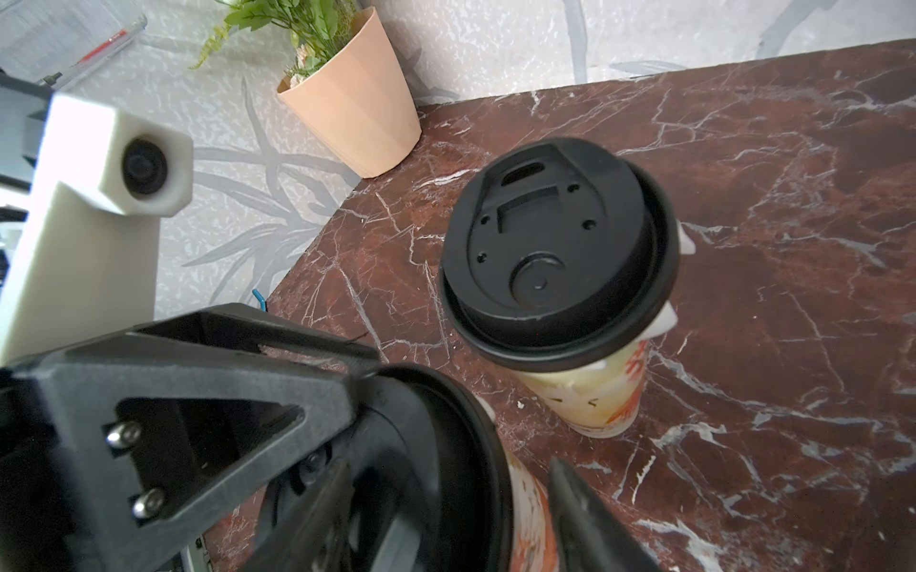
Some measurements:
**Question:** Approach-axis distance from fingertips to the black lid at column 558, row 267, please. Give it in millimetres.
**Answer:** 36 mm

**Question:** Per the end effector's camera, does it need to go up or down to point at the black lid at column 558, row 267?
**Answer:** Up

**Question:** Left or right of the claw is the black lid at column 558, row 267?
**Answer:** Right

